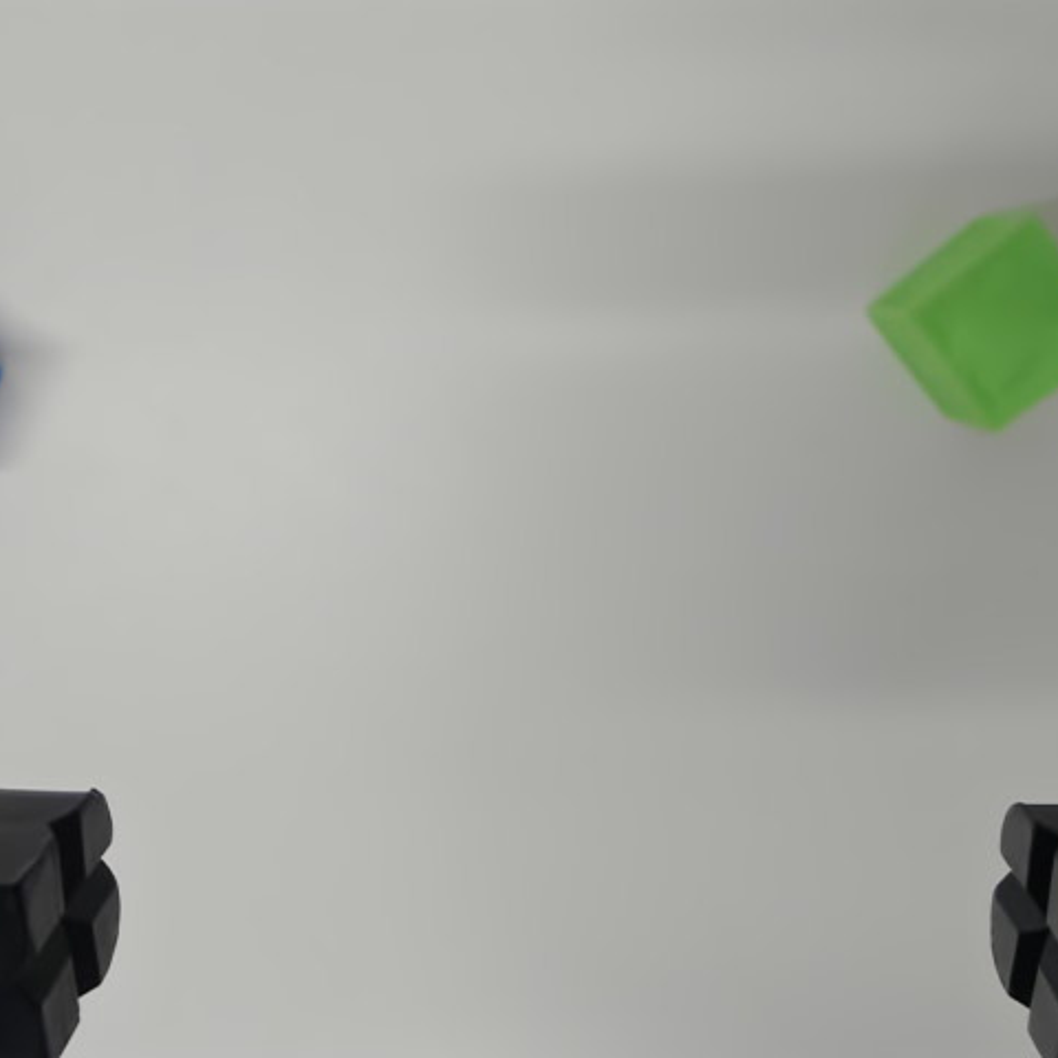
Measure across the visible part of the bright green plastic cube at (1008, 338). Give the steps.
Actual size ≈ 6.5 cm
Endpoints: (939, 249), (1049, 392)
Size in the image = √((1049 - 939)² + (392 - 249)²) = 180 px
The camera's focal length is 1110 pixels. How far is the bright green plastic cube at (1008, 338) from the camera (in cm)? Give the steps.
Depth = focal length × actual size / size in the image = 1110 × 6.5 / 180 = 40.1 cm
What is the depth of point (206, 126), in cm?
42.0
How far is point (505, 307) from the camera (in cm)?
43.4
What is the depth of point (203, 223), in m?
0.428
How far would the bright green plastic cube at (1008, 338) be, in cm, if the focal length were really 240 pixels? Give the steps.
Depth = focal length × actual size / size in the image = 240 × 6.5 / 180 = 8.7 cm
